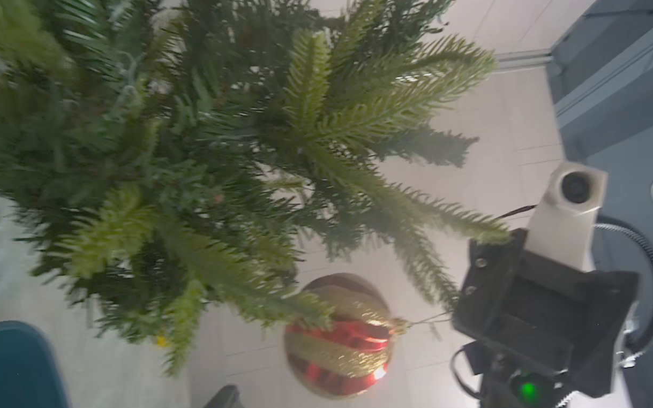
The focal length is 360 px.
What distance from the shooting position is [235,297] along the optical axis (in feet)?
0.521

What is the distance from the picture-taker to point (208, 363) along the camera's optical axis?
2.576 ft

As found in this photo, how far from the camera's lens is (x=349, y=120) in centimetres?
19.8

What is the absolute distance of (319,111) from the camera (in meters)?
0.203

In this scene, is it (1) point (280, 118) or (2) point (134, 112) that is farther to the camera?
(1) point (280, 118)

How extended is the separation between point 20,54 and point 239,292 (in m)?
0.126

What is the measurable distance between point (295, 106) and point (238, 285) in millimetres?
92

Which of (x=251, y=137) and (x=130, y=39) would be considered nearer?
(x=130, y=39)

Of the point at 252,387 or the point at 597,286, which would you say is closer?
the point at 597,286

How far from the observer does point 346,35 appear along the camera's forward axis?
0.189 m

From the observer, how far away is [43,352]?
0.325 metres

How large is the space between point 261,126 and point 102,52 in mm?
79

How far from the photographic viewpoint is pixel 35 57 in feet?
0.517

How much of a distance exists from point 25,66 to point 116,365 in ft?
1.409

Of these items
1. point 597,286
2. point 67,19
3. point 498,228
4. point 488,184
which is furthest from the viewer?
point 488,184

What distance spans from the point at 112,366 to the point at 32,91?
0.419m

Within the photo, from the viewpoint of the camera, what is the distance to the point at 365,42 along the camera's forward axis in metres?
0.200

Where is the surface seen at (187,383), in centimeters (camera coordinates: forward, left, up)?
(69.7, 24.7, -30.4)

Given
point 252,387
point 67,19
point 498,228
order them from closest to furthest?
point 67,19 < point 498,228 < point 252,387

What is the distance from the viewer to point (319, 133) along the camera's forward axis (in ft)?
0.670

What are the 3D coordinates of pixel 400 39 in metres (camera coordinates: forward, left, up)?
(0.193, -0.042, 0.086)

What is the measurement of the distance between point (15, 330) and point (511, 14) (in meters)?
0.920

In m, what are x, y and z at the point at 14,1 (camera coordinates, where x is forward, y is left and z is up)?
(0.146, 0.115, 0.072)
